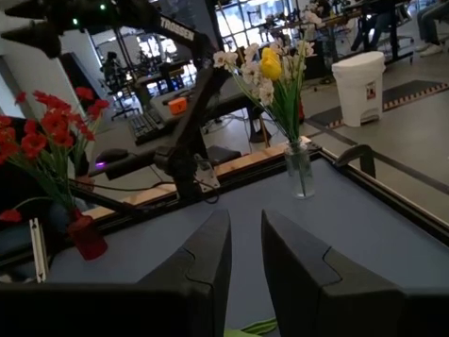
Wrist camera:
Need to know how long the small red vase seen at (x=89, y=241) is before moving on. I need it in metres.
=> 0.111
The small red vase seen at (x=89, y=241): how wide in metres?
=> 0.052
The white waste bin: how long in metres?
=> 0.627
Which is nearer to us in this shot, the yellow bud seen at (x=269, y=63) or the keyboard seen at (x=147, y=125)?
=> yellow bud
